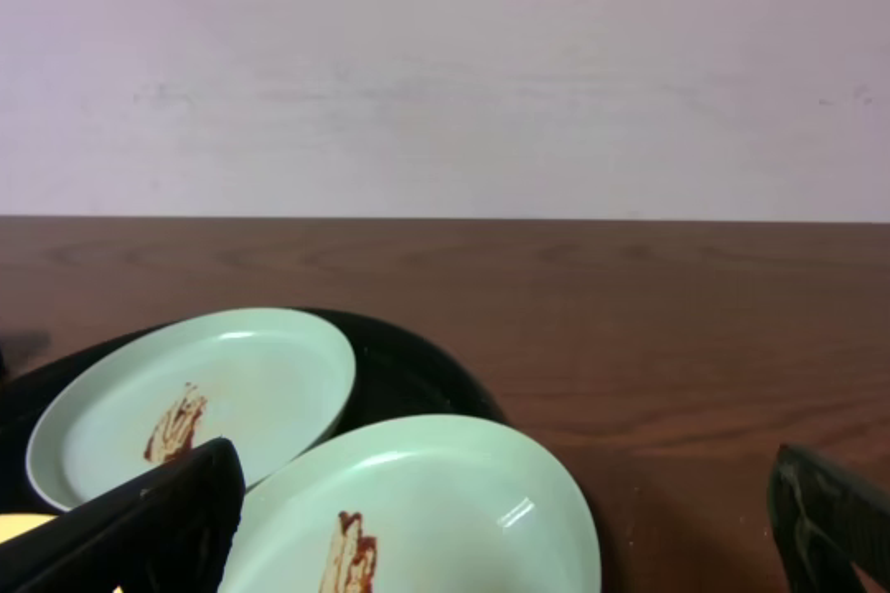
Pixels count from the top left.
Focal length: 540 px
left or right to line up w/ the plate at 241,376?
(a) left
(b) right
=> a
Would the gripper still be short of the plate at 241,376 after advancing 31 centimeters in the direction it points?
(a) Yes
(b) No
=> b
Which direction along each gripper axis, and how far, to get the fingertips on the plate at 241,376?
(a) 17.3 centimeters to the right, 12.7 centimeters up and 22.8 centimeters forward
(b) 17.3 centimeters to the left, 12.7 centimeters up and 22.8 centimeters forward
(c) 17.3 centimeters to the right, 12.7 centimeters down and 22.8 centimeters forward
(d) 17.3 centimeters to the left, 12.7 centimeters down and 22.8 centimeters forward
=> d
